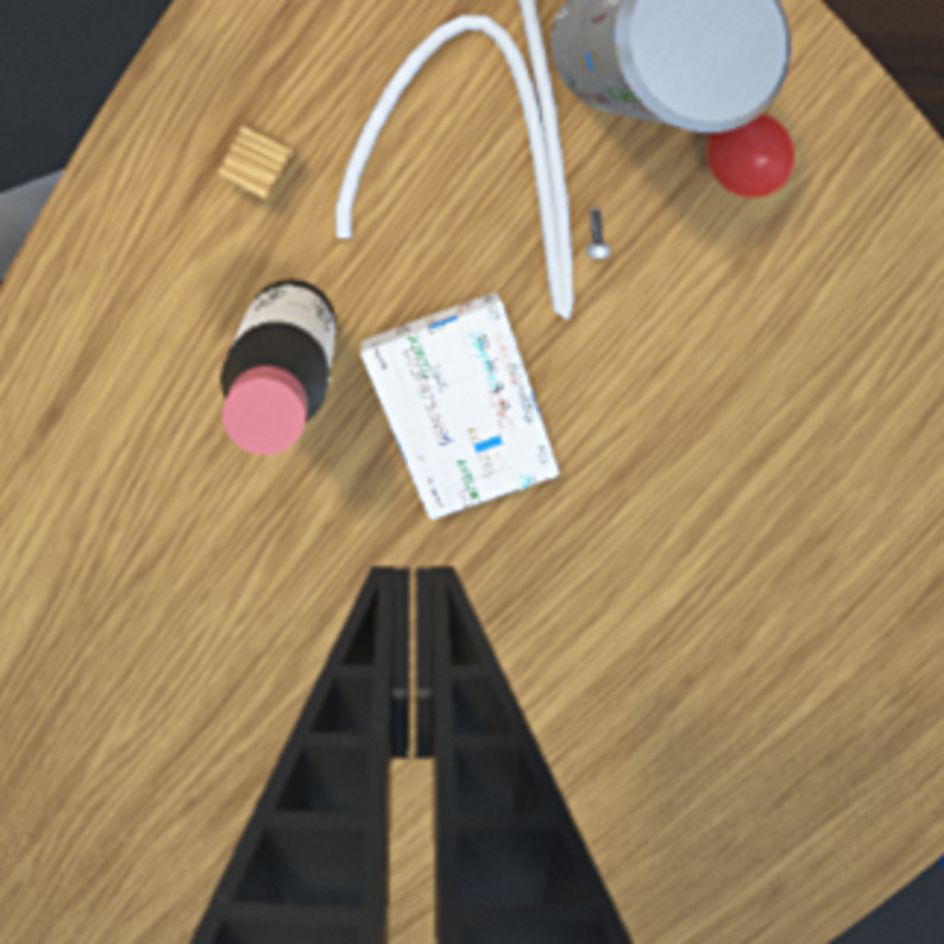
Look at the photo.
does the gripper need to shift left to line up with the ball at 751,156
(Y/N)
N
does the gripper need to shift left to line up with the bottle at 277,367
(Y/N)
Y
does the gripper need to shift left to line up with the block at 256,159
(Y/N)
Y
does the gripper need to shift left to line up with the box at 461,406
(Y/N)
N
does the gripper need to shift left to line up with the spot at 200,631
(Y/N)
Y
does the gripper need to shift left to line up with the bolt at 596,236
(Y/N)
N
